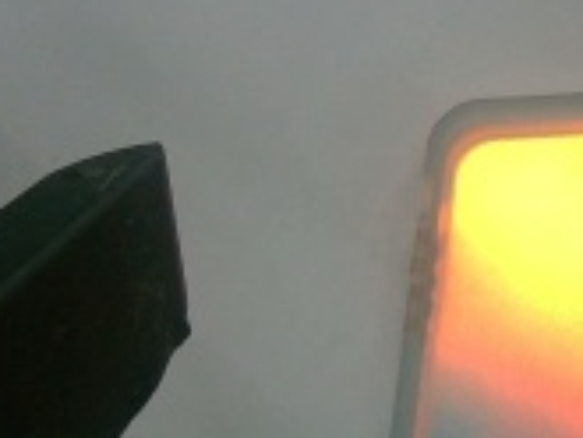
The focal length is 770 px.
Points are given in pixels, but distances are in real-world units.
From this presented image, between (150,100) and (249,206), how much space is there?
0.05 m

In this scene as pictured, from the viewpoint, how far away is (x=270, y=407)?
0.564 feet

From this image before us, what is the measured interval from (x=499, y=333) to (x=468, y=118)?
55 mm

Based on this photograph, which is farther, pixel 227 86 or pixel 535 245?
pixel 227 86

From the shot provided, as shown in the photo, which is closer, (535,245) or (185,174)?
(535,245)

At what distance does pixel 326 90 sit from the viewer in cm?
20.5

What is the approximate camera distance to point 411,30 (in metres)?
0.20

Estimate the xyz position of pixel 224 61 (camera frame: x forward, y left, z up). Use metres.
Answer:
(0.225, 0.018, 0.044)

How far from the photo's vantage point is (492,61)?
18.6 cm

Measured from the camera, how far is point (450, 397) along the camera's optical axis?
0.508 feet

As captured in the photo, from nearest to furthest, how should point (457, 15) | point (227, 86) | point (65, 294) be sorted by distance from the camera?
point (65, 294)
point (457, 15)
point (227, 86)

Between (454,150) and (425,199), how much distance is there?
1.4cm

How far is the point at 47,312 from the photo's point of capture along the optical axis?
74mm

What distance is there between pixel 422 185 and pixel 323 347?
4.3cm

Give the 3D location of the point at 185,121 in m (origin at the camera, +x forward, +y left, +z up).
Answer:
(0.220, 0.027, 0.027)

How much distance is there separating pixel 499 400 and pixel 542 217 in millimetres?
41

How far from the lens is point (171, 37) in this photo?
0.24m

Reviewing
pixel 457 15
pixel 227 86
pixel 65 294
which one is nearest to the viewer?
pixel 65 294

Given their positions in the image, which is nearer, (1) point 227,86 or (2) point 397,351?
(2) point 397,351

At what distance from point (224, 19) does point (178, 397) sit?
0.361 ft

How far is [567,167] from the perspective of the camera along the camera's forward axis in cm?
16.5

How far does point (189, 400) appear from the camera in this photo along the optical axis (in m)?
0.18

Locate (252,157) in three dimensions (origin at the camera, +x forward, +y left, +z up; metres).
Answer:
(0.205, 0.009, 0.016)
